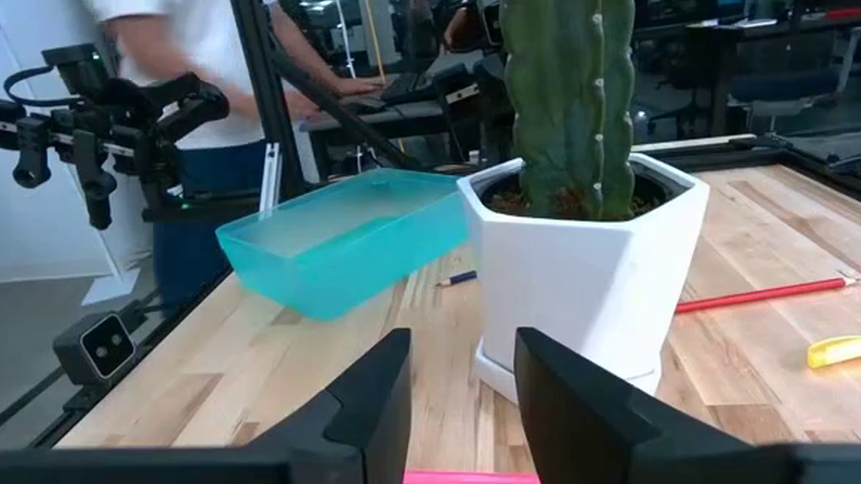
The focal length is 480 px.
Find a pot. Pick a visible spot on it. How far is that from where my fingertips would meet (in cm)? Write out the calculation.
Where the fingertips would meet: at (468, 346), depth ≈ 10.9 cm
Pot: at (581, 278), depth ≈ 24.7 cm
Forward = object depth - fingertip depth = 24.7 - 10.9 = 13.8 cm
Right of the fingertips ≈ 7.1 cm
Down from the fingertips ≈ -1.1 cm
Total distance = sqrt(forward^2 + right^2 + down^2) = sqrt(13.8^2 + 7.1^2 + (-1.1)^2) = 15.6 cm
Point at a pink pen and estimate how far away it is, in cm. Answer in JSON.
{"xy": [422, 481], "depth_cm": 27.2}
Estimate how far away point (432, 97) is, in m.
1.276
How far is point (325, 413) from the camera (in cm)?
6.6
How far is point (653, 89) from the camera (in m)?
3.148
